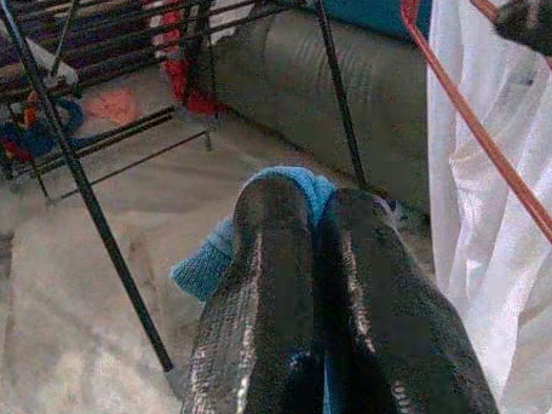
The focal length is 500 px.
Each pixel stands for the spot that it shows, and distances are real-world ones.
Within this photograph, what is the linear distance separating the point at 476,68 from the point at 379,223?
1.480 feet

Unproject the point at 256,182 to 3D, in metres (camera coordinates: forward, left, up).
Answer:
(0.093, 0.004, 0.005)

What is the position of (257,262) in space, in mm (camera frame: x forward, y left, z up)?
(69, 3, -8)

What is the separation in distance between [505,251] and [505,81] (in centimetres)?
15.8

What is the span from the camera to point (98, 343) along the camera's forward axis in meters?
0.907

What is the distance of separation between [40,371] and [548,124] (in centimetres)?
86.5

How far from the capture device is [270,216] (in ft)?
0.261

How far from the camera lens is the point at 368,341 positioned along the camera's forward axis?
0.061 m

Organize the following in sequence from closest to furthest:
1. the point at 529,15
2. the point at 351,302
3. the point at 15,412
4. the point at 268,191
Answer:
the point at 351,302 → the point at 268,191 → the point at 529,15 → the point at 15,412

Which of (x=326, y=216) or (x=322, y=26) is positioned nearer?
(x=326, y=216)

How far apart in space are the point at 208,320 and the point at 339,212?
0.030m

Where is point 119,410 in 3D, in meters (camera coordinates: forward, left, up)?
(0.815, 0.255, -0.331)

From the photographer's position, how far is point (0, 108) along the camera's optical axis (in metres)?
1.003

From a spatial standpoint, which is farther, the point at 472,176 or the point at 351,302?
the point at 472,176

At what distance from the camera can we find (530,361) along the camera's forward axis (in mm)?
478

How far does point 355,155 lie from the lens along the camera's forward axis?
1.025 m

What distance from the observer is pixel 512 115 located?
17.04 inches

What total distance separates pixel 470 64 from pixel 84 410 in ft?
2.526

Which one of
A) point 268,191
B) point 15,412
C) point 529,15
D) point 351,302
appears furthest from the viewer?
point 15,412

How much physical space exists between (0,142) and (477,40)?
1.008m

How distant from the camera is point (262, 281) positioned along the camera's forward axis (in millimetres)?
66

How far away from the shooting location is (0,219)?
115.4 centimetres

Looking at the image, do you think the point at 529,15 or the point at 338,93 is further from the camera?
the point at 338,93
